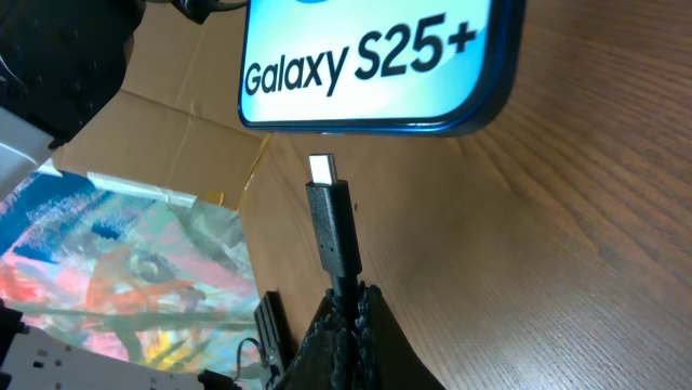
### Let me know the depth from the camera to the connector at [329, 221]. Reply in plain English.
The connector at [329, 221] appears at a camera distance of 3.5 inches.

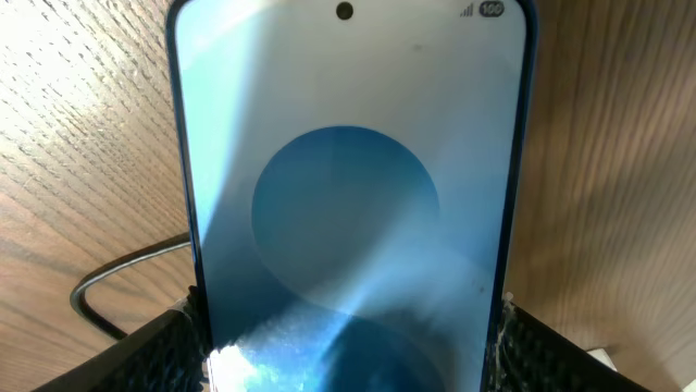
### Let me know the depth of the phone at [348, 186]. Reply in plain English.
The phone at [348, 186] appears at a camera distance of 3.1 inches.

